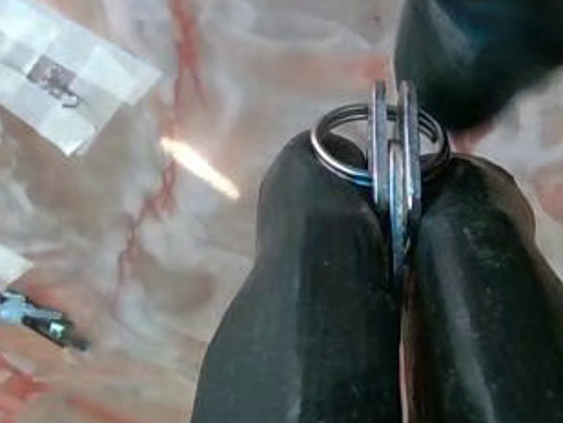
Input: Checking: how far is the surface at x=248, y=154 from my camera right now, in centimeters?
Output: It's roughly 48 centimeters from the lens.
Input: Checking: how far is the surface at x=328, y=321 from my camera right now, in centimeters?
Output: It's roughly 6 centimeters from the lens.
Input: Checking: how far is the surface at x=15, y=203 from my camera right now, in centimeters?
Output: It's roughly 55 centimeters from the lens.
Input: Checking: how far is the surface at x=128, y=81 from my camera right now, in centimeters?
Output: It's roughly 47 centimeters from the lens.
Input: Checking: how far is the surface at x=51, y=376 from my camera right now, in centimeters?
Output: It's roughly 67 centimeters from the lens.
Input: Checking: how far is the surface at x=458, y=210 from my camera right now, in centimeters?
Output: It's roughly 8 centimeters from the lens.
